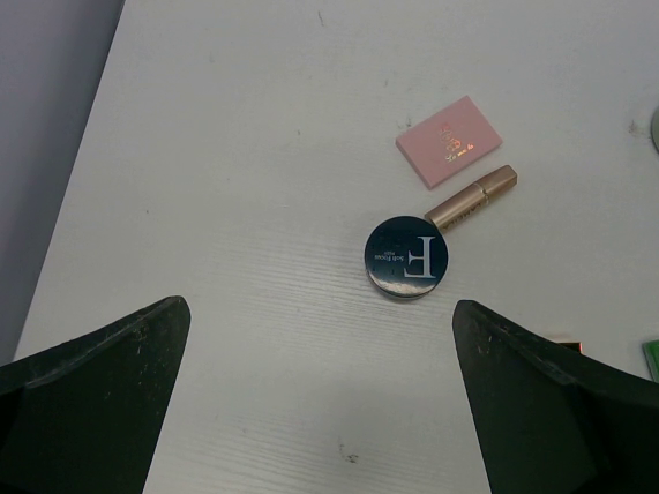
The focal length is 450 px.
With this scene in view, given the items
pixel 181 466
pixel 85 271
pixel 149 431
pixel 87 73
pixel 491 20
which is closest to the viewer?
pixel 149 431

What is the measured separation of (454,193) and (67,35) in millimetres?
371

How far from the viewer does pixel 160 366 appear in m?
0.128

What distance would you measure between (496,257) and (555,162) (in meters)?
0.098

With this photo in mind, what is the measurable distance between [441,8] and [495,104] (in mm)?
107

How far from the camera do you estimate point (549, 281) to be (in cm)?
35.1

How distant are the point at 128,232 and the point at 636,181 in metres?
0.426

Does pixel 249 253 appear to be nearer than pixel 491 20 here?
Yes

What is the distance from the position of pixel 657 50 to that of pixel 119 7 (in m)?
0.503

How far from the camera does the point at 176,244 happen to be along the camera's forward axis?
0.380 metres

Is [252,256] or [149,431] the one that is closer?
[149,431]

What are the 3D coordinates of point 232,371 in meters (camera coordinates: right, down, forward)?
(-0.076, 0.097, 0.353)

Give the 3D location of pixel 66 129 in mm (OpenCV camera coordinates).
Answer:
(-244, -109, 421)

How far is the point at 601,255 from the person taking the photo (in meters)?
0.352

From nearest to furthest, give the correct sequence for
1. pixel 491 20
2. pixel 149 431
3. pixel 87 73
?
pixel 149 431
pixel 491 20
pixel 87 73

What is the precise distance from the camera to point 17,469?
0.234 ft

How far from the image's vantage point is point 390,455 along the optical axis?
330 millimetres

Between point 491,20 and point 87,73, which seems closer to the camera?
point 491,20

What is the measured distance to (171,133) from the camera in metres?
0.404

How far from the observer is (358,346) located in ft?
1.149

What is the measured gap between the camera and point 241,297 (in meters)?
0.366

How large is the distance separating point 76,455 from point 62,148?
16.09 inches

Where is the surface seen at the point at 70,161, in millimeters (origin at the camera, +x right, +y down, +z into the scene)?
(-240, -80, 420)
